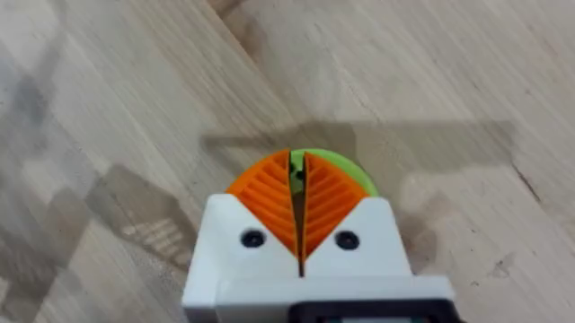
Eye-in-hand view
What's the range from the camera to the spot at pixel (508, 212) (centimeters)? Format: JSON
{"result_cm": 21.4}
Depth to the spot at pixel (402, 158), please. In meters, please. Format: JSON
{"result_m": 0.218}
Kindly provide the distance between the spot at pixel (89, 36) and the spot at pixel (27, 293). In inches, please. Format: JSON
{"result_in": 7.8}
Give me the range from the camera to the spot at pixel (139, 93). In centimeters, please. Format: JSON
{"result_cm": 23.3}
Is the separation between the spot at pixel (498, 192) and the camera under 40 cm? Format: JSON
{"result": true}
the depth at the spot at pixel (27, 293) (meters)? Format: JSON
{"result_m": 0.248}
